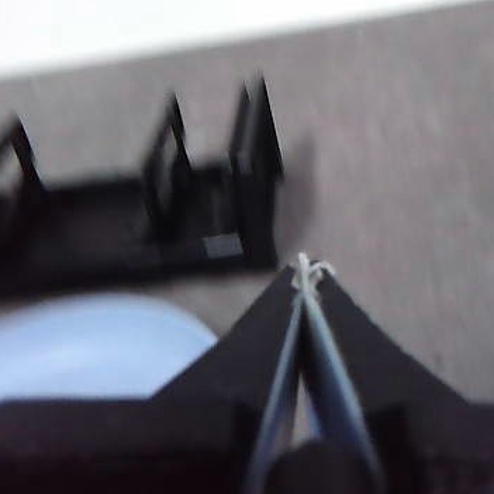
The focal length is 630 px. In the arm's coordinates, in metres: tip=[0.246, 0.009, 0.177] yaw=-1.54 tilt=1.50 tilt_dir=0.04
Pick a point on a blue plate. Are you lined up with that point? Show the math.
Blue plate: pixel (33, 377)
Going straight down, the gripper lands: below the image
Gap right in the image ≈ -0.168 m
Gap up in the image ≈ 0.145 m
Image right, in the arm's axes = (cos(yaw), sin(yaw)) = (cos(-1.54), sin(-1.54)) = (0.031, -1.000)
Image up, in the arm's axes = (-sin(yaw), cos(yaw)) = (1.000, 0.031)
Move = gap right * image right + gap up * image up = -0.168 * (0.031, -1.000) + 0.145 * (1.000, 0.031) = (0.140, 0.172) m
New position = tip + move = (0.246, 0.009) + (0.140, 0.172) = (0.386, 0.181) m
Distance to move = sqrt(0.140^2 + 0.172^2) = 0.222 m
Lined up (within 0.02 m)? 0.222 >= 0.02, so no
